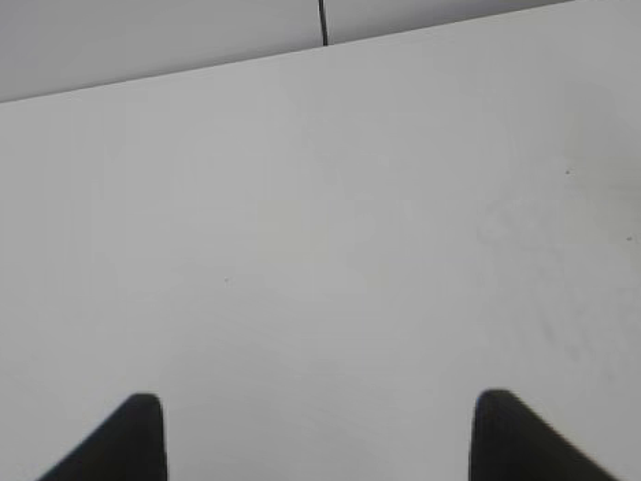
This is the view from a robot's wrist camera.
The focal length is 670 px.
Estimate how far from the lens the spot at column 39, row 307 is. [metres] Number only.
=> 0.490
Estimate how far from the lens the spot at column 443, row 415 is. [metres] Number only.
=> 0.393
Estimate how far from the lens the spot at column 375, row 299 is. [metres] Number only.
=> 0.460
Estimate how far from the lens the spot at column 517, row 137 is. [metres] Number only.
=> 0.568
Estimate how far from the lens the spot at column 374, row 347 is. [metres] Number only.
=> 0.432
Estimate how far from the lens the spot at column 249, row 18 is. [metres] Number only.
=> 0.695
